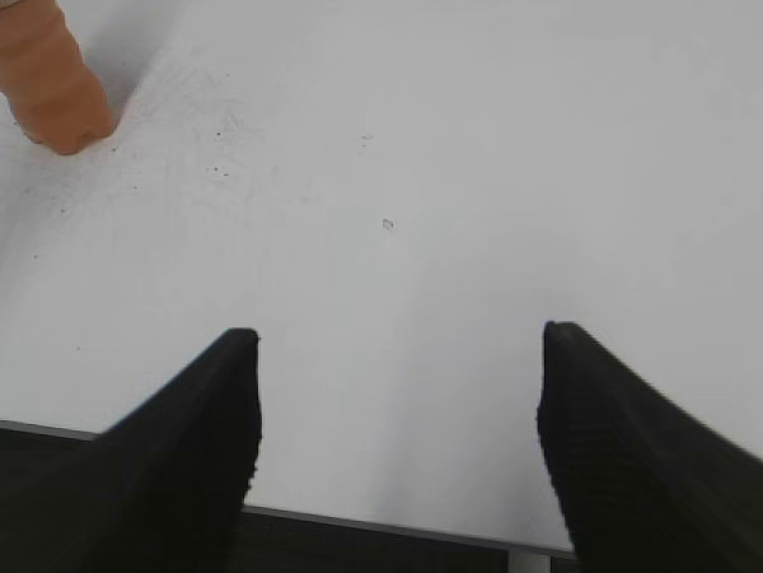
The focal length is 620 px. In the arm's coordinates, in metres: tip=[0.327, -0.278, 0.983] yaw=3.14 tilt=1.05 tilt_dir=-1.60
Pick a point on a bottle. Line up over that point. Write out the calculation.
Bottle: pixel (57, 101)
Spot straight below the gripper: (379, 567)
Error right in the image ≈ -0.217 m
Error up in the image ≈ 0.281 m
Image right, in the arm's axes = (cos(yaw), sin(yaw)) = (cos(3.14), sin(3.14)) = (-1.000, 0.002)
Image up, in the arm's axes = (-sin(yaw), cos(yaw)) = (-0.002, -1.000)
Move = error right × image right + error up × image up = -0.217 × (-1.000, 0.002) + 0.281 × (-0.002, -1.000) = (0.216, -0.281) m
Target = tip + move = (0.327, -0.278) + (0.216, -0.281) = (0.543, -0.559) m
Length of the move = √(0.216² + (-0.281)²) = 0.354 m
Lined up before the move (within 0.02 m)? 0.354 ≥ 0.02, so no
